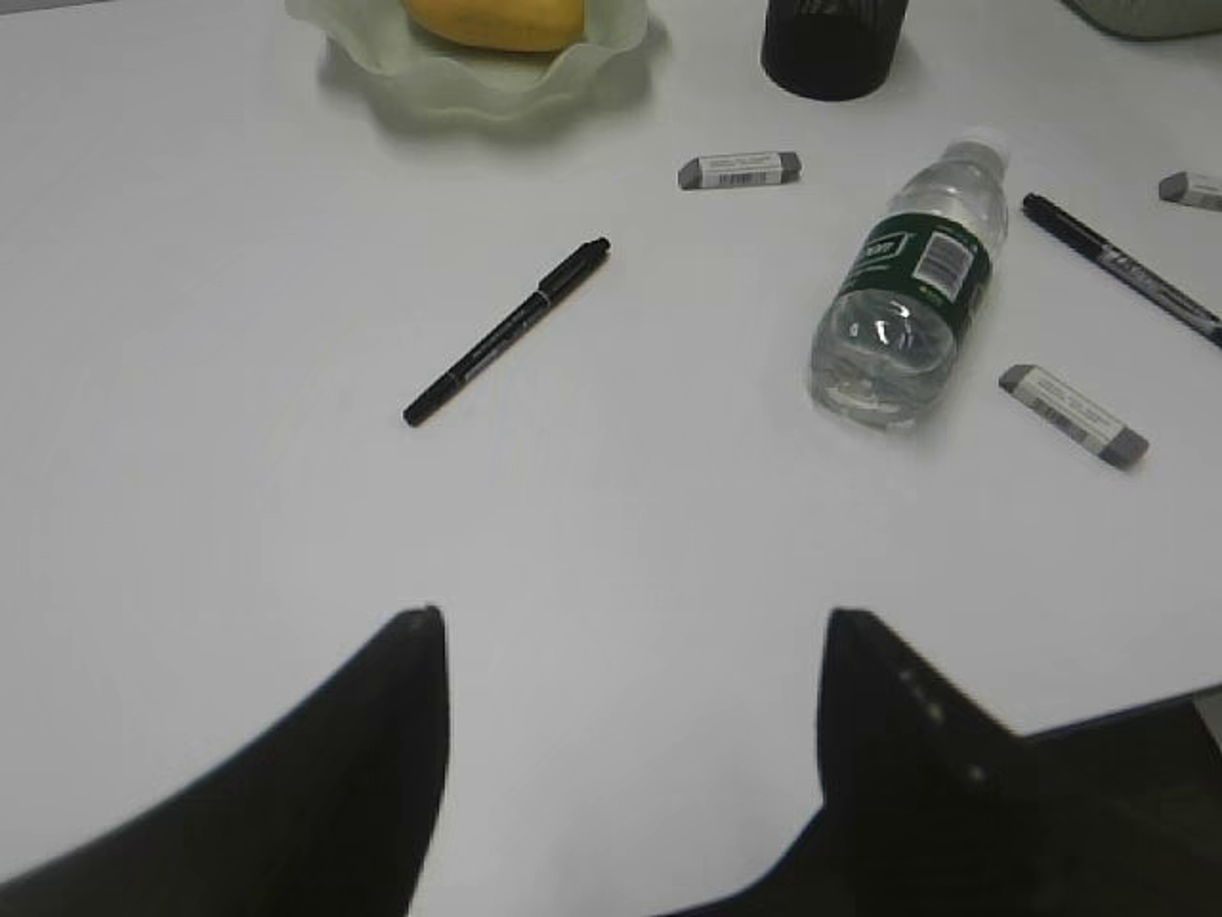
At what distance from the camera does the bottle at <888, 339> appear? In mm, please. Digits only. 391
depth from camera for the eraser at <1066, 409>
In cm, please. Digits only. 42
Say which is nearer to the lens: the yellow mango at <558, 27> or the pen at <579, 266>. pen
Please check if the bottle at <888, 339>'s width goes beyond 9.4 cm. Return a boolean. False
